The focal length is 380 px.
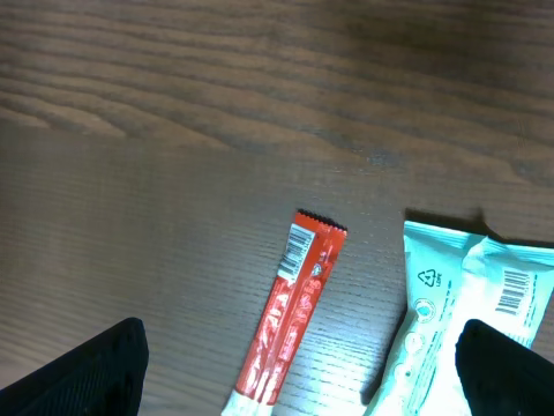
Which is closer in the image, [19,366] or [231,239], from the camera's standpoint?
[231,239]

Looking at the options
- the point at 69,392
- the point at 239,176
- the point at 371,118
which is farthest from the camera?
the point at 239,176

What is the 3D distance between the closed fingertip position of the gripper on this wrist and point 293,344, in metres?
0.148

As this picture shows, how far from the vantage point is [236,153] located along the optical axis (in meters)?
0.239

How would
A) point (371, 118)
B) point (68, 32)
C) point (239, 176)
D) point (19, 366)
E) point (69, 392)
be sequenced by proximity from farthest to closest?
point (19, 366) → point (68, 32) → point (239, 176) → point (371, 118) → point (69, 392)

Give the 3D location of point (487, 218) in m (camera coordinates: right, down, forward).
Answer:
(0.120, 0.006, 0.207)

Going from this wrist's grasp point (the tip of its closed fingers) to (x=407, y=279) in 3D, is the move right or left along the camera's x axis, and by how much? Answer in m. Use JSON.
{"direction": "right", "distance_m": 0.067}

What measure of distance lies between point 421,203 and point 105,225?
0.211 meters

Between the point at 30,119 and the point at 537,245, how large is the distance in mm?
340

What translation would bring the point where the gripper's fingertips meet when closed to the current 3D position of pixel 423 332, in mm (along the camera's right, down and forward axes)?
(73, 32, 99)

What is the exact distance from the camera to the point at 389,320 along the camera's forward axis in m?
0.225

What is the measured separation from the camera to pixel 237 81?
0.235m

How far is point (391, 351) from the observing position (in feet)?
0.691

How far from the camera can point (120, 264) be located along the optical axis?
10.51 inches

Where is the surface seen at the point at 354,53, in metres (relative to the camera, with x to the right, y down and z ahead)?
(0.046, -0.090, 0.216)

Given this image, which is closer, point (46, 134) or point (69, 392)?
point (69, 392)

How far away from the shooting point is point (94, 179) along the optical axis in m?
0.266

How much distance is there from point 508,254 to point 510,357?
149 mm

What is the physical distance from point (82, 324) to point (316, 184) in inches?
7.87

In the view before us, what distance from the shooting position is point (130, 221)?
262 millimetres

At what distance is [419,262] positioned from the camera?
19.7 cm

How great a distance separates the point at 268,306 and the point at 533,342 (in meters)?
0.157

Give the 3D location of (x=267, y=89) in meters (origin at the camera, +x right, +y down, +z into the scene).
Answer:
(-0.006, -0.073, 0.231)

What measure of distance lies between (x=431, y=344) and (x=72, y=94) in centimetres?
27.8

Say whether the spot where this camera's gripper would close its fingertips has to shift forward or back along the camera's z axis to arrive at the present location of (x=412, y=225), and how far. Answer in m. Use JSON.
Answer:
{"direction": "forward", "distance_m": 0.112}

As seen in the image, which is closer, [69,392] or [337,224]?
[69,392]

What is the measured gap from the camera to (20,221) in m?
0.284
